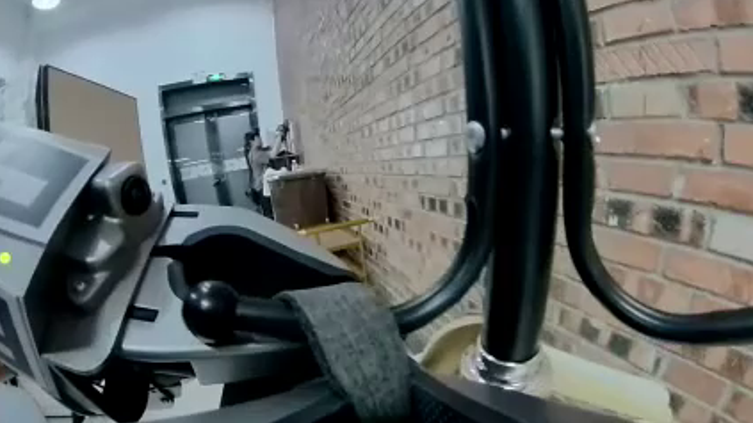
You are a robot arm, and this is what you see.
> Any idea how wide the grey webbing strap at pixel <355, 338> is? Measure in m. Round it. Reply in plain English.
The width across the grey webbing strap at pixel <355, 338> works out to 0.03 metres.
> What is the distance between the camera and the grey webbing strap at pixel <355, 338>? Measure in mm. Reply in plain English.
From the viewpoint of this photo, the grey webbing strap at pixel <355, 338> is 97 millimetres away.
